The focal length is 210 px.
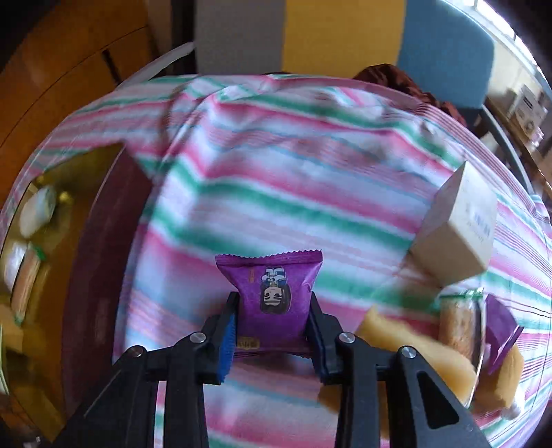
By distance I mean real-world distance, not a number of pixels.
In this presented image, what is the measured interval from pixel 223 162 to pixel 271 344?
6.09 inches

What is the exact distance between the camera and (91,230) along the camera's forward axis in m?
0.099

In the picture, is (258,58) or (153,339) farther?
(258,58)

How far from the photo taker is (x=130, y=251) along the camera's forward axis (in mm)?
143

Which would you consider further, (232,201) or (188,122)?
(188,122)

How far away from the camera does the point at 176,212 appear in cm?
15.4

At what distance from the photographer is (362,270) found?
138 mm

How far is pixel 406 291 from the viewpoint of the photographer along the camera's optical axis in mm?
131

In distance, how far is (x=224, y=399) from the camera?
0.102m

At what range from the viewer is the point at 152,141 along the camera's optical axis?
7.92 inches

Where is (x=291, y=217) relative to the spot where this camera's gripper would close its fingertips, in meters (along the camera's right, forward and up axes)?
(0.013, 0.024, 0.053)

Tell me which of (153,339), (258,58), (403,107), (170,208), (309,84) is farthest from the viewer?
(258,58)

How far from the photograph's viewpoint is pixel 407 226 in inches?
5.95

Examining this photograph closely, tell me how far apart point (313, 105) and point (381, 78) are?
11.40 inches

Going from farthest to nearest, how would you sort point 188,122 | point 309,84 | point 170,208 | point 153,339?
1. point 309,84
2. point 188,122
3. point 170,208
4. point 153,339

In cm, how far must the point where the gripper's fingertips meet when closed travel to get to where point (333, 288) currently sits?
4.0

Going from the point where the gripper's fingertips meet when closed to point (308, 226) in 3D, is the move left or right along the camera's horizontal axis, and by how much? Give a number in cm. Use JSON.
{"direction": "right", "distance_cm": 2.5}

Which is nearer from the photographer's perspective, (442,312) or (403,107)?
(442,312)

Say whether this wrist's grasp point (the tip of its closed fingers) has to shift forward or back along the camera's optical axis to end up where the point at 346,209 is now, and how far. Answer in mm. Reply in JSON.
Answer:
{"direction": "forward", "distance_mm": 27}

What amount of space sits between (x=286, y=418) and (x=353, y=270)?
0.109 m

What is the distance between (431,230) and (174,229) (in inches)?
7.48

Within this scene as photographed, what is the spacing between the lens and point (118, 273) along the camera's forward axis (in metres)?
0.127

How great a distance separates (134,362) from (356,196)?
18.0 centimetres

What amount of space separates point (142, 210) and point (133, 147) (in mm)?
116

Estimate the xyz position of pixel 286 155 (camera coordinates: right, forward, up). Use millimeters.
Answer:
(13, 173, 73)

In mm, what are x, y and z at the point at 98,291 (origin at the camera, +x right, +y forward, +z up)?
(-116, 105, -34)

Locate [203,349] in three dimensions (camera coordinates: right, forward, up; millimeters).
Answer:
(-27, 72, -43)
